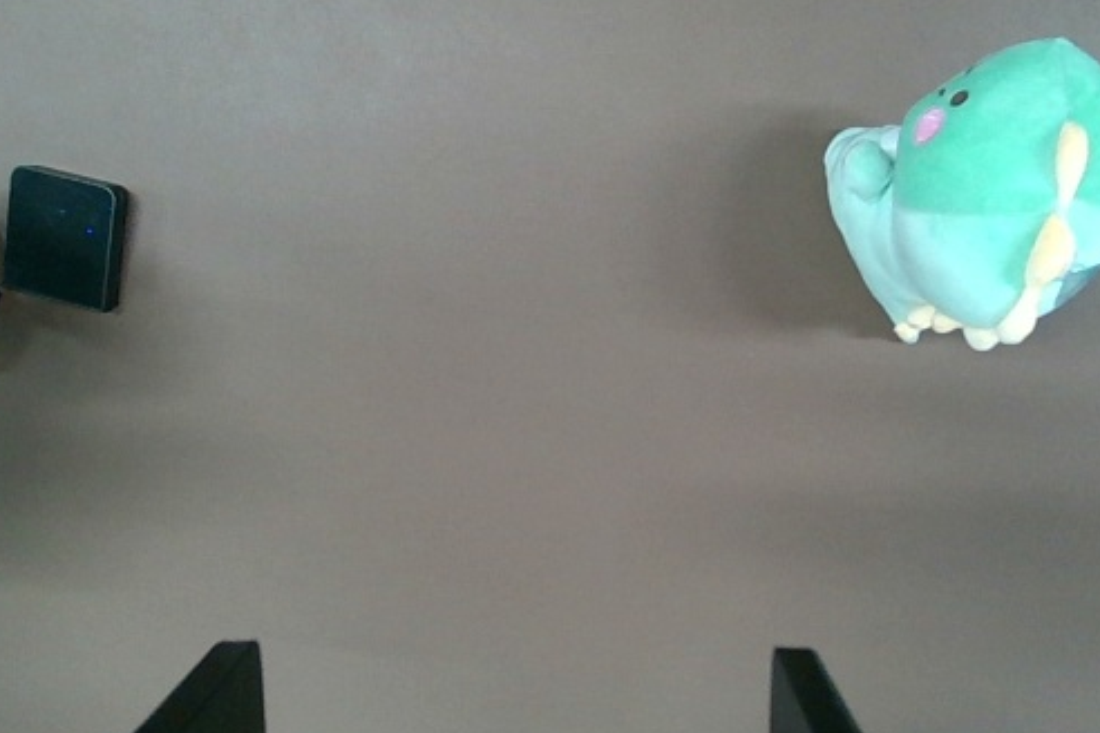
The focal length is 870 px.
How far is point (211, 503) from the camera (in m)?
0.610
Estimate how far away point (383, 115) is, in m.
0.547
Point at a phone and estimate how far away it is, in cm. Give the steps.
Position in the image: (68, 238)
Opposite edges: (58, 300), (71, 176)
Size in the image = √((71 - 58)² + (300 - 176)²) = 125 px
Real size ≈ 8.3 cm
Depth = focal length · real size / size in the image = 870 · 8.3 / 125 = 57.8 cm
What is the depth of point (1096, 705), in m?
0.587
